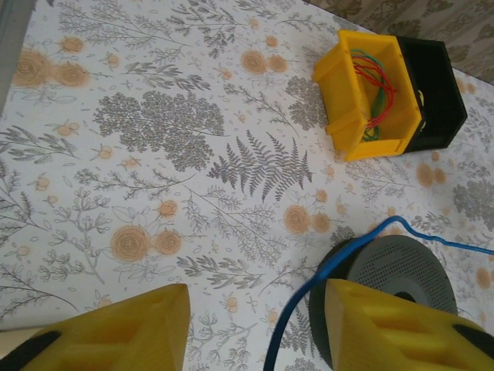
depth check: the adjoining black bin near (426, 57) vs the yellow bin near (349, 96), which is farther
The adjoining black bin
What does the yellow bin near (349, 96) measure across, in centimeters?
13.2 centimeters
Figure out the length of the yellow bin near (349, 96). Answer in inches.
7.4 inches
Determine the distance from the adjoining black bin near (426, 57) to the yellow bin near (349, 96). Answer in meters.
0.239 meters
